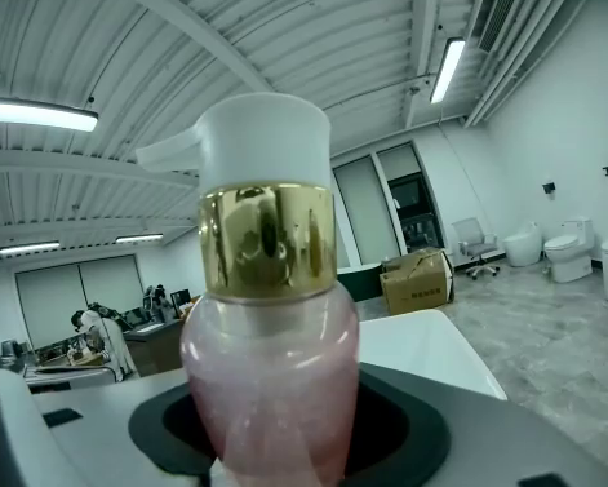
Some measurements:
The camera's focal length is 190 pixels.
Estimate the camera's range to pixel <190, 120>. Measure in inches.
74.5 in.

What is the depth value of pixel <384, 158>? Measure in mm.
3698 mm.

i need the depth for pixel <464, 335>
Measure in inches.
53.0 in.

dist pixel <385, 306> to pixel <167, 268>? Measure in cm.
647.4 cm.

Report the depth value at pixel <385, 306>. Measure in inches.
102.8 in.

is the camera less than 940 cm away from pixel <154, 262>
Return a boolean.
True

